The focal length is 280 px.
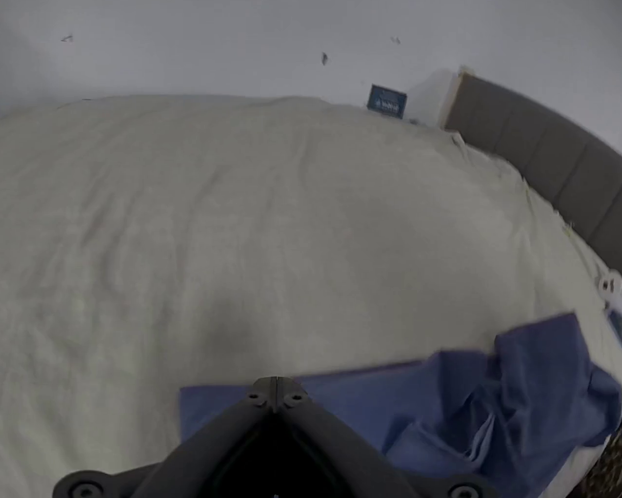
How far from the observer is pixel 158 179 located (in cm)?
31.7

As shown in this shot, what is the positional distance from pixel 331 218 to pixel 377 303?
0.413ft

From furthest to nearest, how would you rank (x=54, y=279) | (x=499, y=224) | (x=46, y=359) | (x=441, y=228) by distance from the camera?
(x=499, y=224) → (x=441, y=228) → (x=54, y=279) → (x=46, y=359)

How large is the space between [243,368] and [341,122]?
0.695 meters

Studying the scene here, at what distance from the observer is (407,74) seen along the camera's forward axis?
0.985 metres

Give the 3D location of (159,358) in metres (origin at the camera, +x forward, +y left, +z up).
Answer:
(0.162, 0.103, -0.076)

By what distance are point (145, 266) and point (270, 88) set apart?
93.4 cm

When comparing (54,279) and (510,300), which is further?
(510,300)

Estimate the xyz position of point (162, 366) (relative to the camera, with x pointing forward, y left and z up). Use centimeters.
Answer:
(15.8, 9.9, -8.0)

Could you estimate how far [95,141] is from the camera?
0.379 metres

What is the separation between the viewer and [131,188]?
0.292 meters

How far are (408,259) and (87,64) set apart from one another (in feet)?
3.868

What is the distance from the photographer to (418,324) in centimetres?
24.6

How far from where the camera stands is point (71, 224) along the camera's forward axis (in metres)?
0.222

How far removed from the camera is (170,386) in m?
0.150

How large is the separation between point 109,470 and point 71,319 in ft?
0.395

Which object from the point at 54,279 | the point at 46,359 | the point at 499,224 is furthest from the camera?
the point at 499,224

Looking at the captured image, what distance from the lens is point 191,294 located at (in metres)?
0.209

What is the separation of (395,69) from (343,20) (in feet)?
0.965

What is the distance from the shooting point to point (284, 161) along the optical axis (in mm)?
424

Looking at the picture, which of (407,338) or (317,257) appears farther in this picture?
(317,257)

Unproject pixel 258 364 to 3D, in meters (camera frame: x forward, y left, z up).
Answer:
(0.182, 0.036, -0.082)

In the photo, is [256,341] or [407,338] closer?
[256,341]
